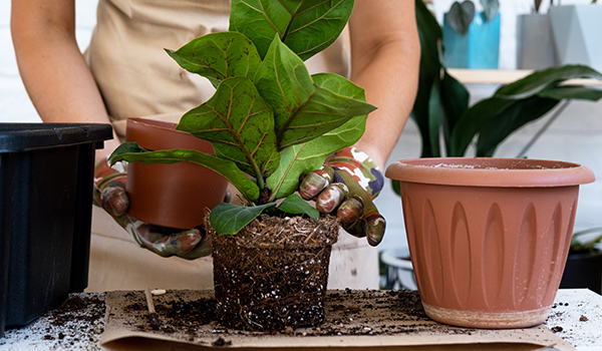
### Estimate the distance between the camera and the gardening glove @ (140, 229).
1.110 m.

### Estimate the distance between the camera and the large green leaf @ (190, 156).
0.892 m.

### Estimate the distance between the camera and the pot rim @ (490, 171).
0.887 m.

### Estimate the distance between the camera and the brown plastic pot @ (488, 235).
0.900 m.

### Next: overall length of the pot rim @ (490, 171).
0.203 m.

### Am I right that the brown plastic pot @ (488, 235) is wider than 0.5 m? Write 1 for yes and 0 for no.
0

